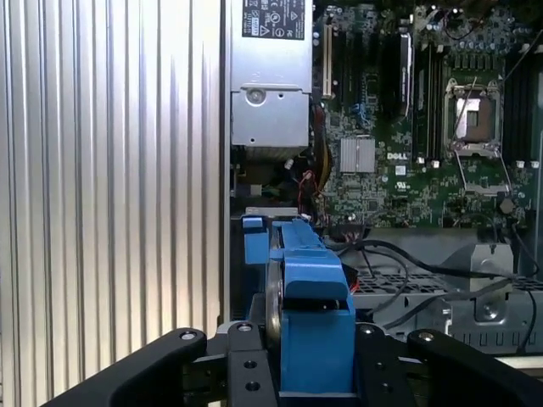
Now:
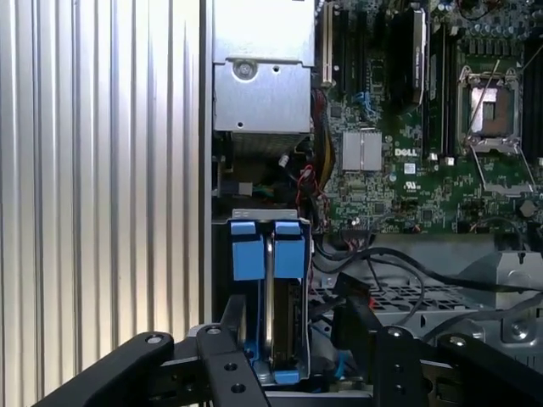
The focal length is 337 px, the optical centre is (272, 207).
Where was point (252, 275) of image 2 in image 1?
[260, 260]
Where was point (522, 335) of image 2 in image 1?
[492, 315]
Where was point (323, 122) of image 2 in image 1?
[322, 133]
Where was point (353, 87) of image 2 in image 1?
[350, 99]
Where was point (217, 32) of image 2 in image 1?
[234, 67]
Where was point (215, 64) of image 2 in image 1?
[232, 92]
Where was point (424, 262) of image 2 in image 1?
[412, 253]
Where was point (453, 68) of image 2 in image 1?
[440, 81]
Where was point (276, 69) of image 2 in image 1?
[280, 95]
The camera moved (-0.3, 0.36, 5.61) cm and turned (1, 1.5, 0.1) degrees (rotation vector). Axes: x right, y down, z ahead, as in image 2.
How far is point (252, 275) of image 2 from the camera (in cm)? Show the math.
Same point in image 1: (260, 260)
Lens distortion: small
Corrected for the turn = (260, 260) rotated by (-1, -1.5, -0.1) degrees = (251, 266)
Parallax in y = 266 − 275 = -9 px, too small to triangulate
Estimated depth ≈ 22.8 cm
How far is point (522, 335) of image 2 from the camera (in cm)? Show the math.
Same point in image 1: (492, 315)
Lens distortion: small
Corrected for the turn = (492, 315) rotated by (-1, -1.5, -0.1) degrees = (481, 319)
Parallax in x = 481 − 522 = -41 px
Pixels from centre = 481 − 272 = 209 px
Depth = (focal length × move right − pixels from centre × move ahead) / parallax = (337 × (-0.3) − 209 × 5.61) / (-41) = (-101.1 − 1172.49) / (-41) = -1273.59 / (-41) = 31.1 cm
